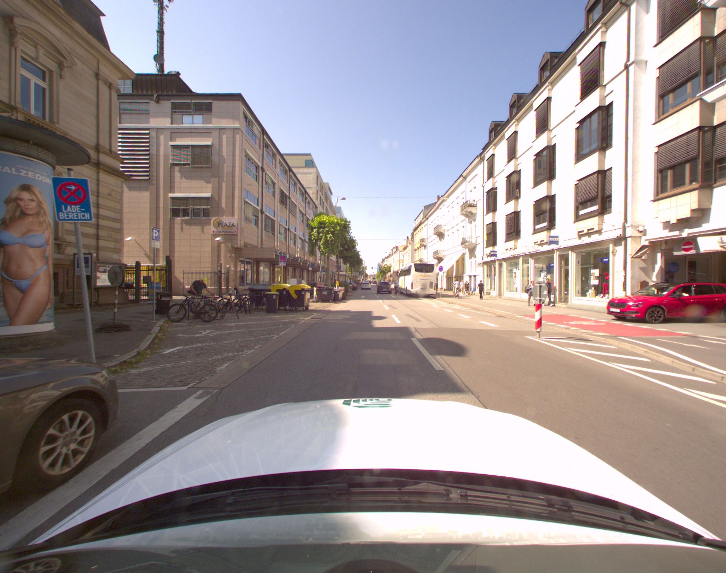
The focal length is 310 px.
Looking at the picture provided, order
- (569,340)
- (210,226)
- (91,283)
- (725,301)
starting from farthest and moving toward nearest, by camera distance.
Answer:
(210,226) > (91,283) > (725,301) > (569,340)

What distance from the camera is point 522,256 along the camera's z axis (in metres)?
23.9

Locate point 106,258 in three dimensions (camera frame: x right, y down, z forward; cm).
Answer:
(-1241, -132, 1483)

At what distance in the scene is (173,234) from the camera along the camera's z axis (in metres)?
26.2

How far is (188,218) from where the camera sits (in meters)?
26.2

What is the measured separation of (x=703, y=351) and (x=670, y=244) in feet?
31.4

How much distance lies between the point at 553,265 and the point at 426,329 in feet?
50.0

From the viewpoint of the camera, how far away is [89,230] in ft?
46.1

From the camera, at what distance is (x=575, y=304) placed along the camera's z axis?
57.6ft

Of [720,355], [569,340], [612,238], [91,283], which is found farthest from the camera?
[612,238]

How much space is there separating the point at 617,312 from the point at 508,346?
872 centimetres

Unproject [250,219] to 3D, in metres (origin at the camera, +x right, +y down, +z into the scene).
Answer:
(-10.55, -6.23, 28.76)

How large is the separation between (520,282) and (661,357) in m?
18.6

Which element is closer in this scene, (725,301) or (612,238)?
(725,301)

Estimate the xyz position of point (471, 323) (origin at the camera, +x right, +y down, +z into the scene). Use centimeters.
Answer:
(399, 133, 1128)

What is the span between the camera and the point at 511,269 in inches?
1068

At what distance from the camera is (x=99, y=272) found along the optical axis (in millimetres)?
14203

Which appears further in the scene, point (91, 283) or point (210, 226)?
point (210, 226)

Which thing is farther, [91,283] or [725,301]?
[91,283]

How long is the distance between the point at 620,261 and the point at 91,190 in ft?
63.1

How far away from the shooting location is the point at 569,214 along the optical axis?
1835 cm

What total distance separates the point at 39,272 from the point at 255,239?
2452cm

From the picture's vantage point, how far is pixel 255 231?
98.9ft
